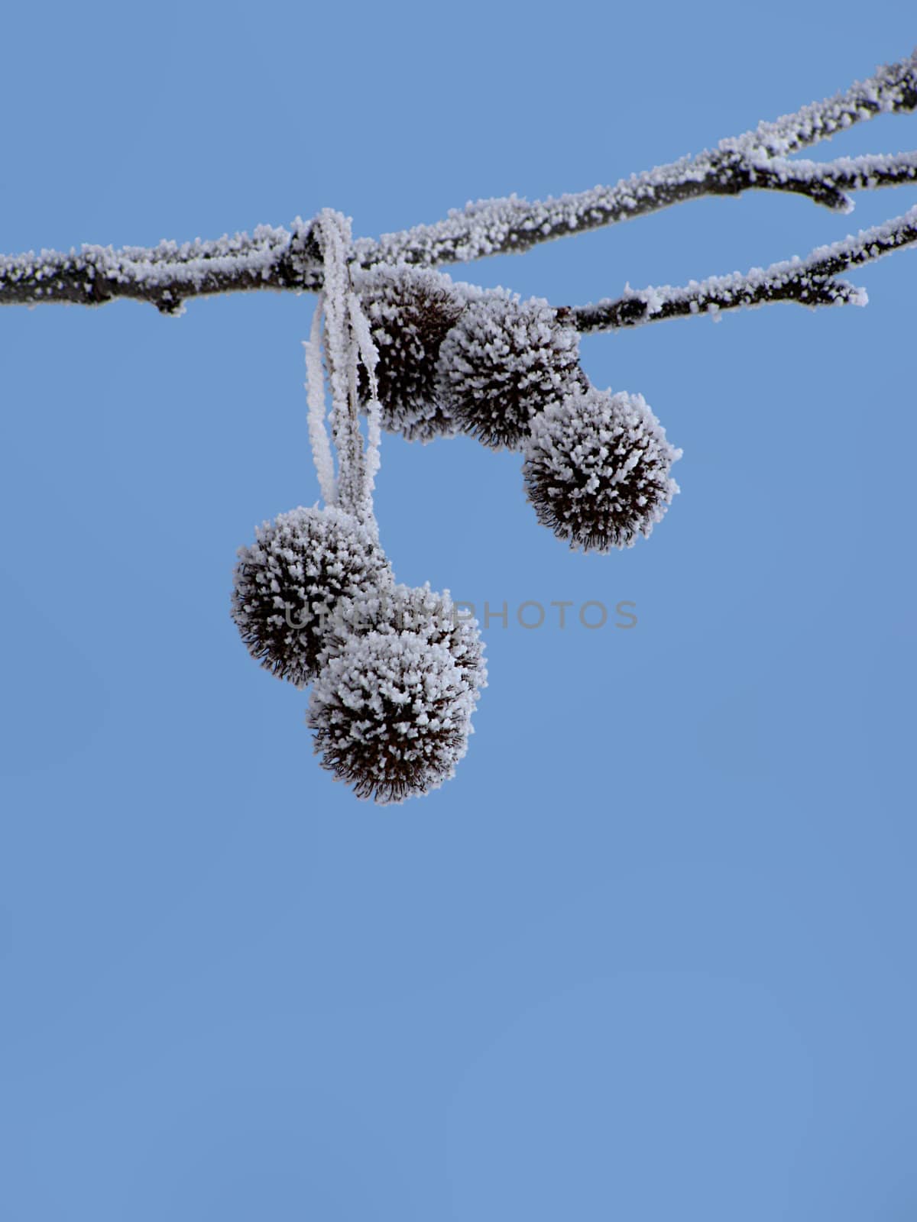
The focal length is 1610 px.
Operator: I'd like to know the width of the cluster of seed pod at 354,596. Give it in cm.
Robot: 3.8 centimeters
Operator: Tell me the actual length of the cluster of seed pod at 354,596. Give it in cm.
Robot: 10.5 centimeters
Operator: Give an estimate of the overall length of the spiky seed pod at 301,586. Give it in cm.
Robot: 3.1 centimeters
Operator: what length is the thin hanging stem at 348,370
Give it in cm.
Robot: 5.7 centimeters
